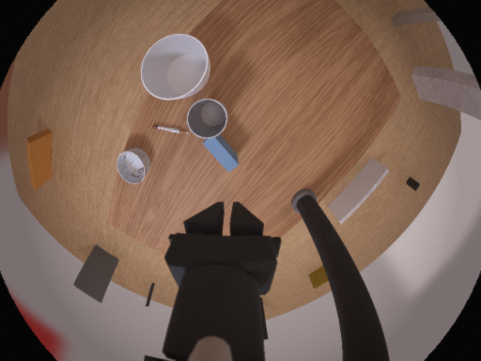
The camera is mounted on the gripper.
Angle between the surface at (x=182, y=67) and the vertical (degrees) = 90
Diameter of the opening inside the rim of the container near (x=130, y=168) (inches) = 3.8
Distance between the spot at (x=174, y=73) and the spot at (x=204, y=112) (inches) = 5.1
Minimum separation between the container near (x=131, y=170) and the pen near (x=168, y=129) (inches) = 2.9
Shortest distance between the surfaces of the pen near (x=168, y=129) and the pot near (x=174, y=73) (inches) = 3.4
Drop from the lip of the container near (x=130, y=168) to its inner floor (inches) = 1.6
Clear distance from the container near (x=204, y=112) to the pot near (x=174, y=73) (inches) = 0.9
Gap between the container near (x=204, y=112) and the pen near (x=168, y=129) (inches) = 1.9
